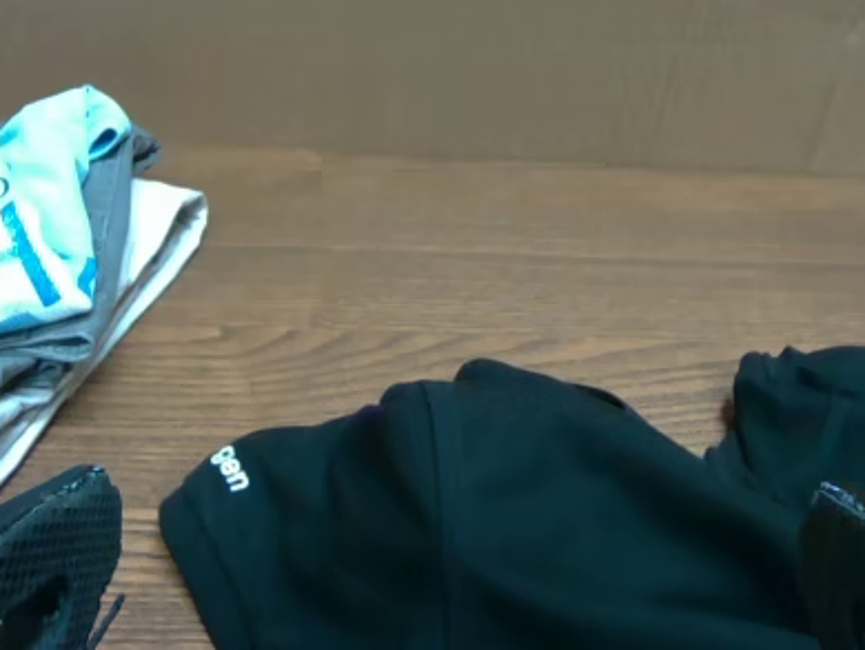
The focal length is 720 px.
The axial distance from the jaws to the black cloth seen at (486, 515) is 8.6 cm.
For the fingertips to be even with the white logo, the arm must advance 14.4 cm.
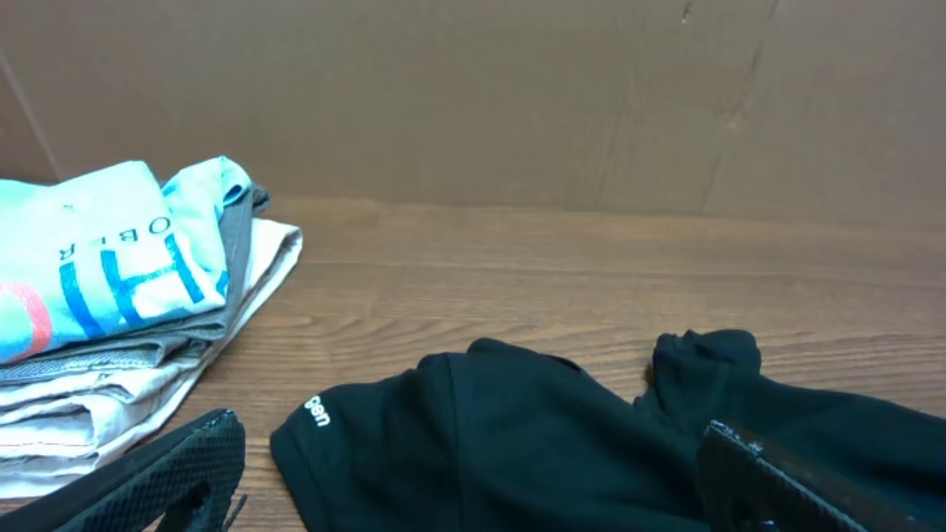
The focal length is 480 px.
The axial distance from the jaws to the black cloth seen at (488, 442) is 8.6 cm.
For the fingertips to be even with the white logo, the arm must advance 14.4 cm.
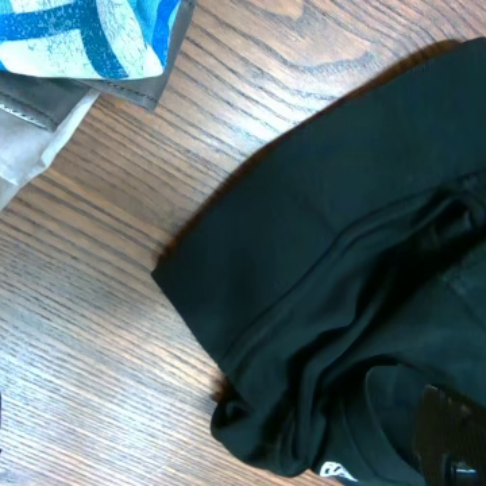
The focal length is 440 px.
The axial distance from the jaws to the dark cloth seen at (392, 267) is 11.6 cm.
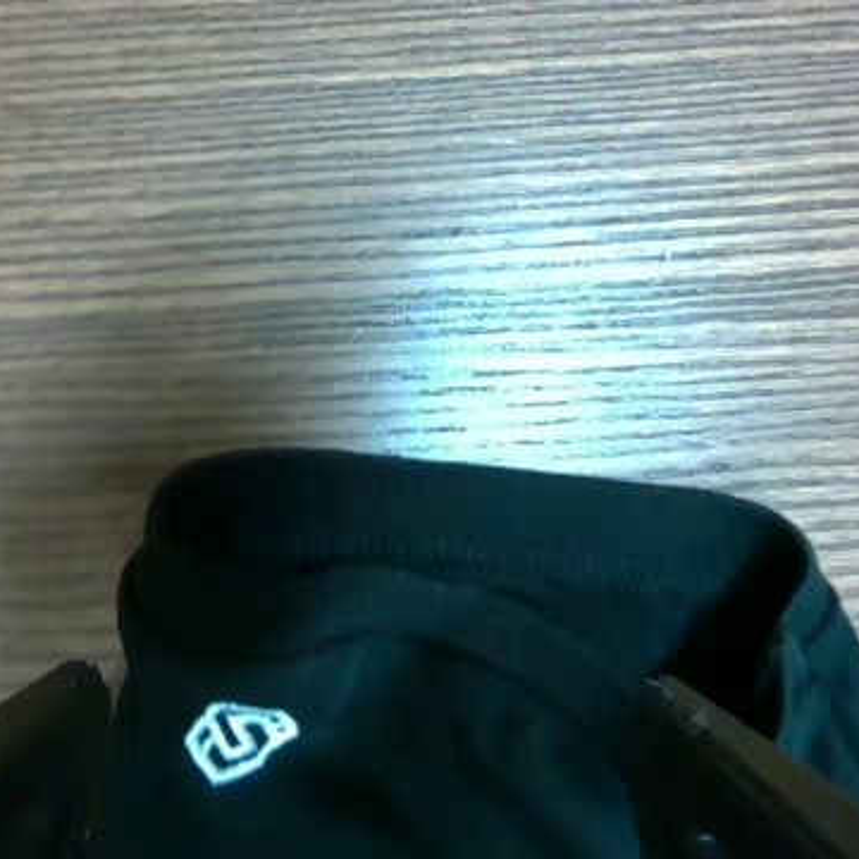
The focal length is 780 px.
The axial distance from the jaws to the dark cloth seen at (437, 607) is 4.4 cm.
